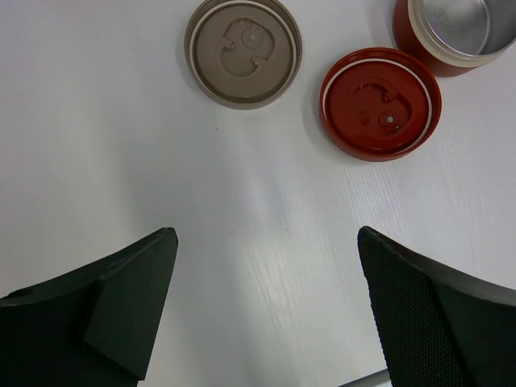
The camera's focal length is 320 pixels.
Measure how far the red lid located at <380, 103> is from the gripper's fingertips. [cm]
about 23.6 centimetres
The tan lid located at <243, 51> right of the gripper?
no
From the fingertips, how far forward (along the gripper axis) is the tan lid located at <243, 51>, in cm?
about 23.4 centimetres
